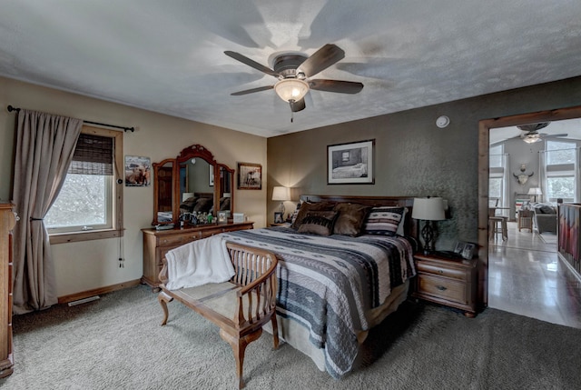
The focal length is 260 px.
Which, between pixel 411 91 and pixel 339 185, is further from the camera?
pixel 339 185

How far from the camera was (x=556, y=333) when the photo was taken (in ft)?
7.53

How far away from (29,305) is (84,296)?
0.47 metres

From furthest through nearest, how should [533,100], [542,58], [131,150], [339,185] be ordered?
[339,185], [131,150], [533,100], [542,58]

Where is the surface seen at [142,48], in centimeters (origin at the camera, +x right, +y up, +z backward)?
(-118, 117, -206)

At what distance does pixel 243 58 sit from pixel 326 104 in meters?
1.75

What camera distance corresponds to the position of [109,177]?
334cm

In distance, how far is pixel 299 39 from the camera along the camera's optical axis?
6.32 feet

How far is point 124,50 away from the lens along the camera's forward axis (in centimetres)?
210

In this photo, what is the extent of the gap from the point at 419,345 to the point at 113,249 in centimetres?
360

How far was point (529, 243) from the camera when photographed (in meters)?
6.03

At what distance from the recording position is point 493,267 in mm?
4203

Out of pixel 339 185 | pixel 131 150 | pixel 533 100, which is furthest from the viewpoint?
pixel 339 185

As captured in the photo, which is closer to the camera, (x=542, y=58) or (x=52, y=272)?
(x=542, y=58)

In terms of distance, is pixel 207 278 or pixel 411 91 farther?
pixel 411 91

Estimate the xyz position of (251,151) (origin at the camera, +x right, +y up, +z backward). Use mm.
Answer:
(-773, 853, -5031)

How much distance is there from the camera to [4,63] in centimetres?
231

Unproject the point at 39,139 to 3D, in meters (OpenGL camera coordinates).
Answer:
(-2.64, 0.58, -2.70)

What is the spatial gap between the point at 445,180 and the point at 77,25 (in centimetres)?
388

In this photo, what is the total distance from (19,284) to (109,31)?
2.63 meters

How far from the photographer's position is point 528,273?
388 centimetres

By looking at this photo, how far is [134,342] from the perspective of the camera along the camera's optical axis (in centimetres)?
219

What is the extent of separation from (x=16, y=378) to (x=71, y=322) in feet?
2.59
